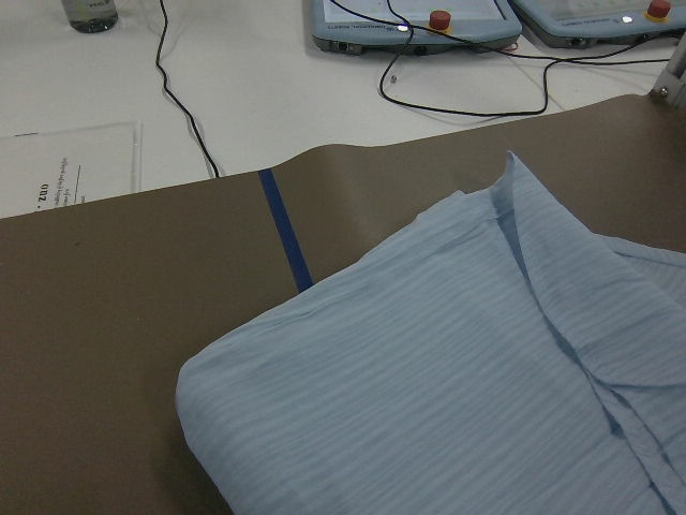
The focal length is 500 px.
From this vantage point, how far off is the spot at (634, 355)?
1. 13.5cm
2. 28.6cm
2
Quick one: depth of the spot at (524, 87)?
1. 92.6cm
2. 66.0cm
2
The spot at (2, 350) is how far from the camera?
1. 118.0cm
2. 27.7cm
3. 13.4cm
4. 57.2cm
2
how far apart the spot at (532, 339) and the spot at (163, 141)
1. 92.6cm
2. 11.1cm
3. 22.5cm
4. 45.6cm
4
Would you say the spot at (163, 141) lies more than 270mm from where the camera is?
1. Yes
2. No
1
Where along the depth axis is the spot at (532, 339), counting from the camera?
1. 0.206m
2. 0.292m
2
